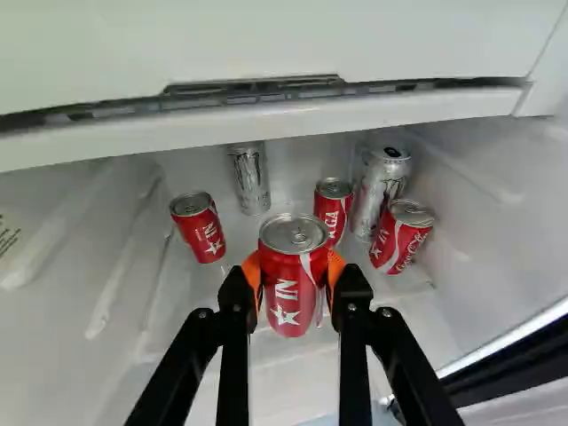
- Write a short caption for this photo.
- A gripper holding a red can in front of other drink cans in a white compartment.
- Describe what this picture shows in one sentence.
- A black gripper with orange fingertips holds a red can inside a white, fridge-like compartment, with more red and silver cans standing behind it.
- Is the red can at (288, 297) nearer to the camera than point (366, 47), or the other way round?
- Point (366, 47)
